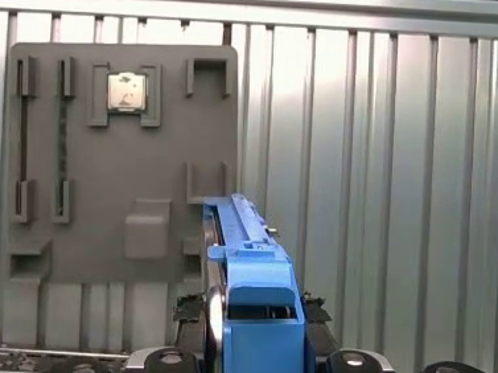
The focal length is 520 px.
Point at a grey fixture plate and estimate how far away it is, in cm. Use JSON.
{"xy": [124, 158], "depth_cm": 47.4}
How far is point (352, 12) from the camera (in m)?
0.499
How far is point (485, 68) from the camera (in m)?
0.500
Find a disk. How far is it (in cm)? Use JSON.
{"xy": [252, 311], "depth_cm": 13.6}
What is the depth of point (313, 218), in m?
0.491
